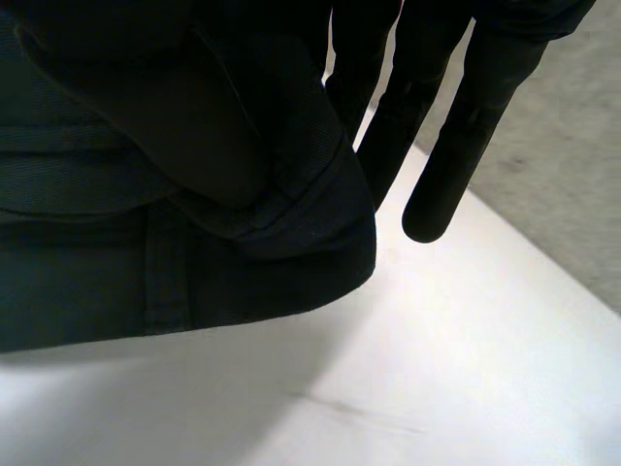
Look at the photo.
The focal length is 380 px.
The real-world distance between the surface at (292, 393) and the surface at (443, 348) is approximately 13.2 centimetres.
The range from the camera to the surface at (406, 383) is 22.1 centimetres.
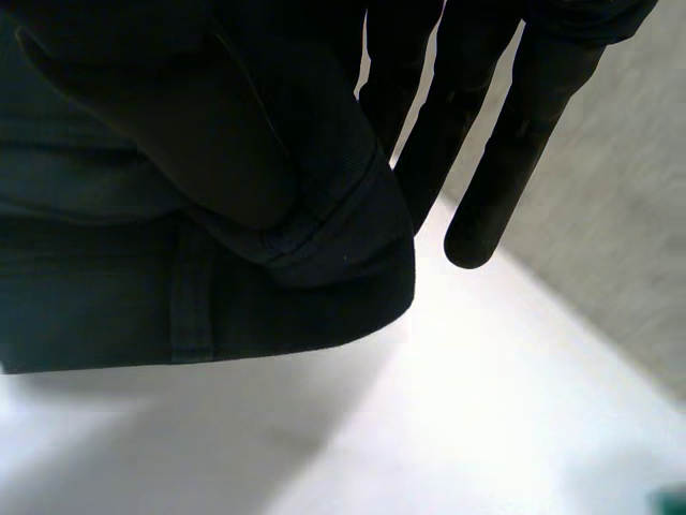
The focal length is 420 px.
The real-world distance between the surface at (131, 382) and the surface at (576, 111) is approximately 59.1 centimetres.
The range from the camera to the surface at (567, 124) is 55.4 centimetres.
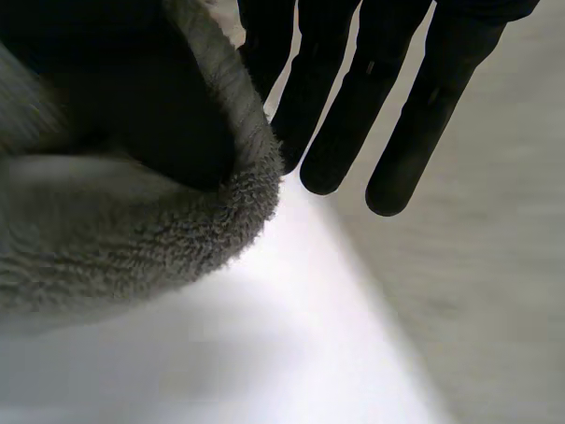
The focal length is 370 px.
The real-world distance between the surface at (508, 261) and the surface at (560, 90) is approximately 21.8 centimetres.
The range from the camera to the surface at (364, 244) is 54.9 centimetres.
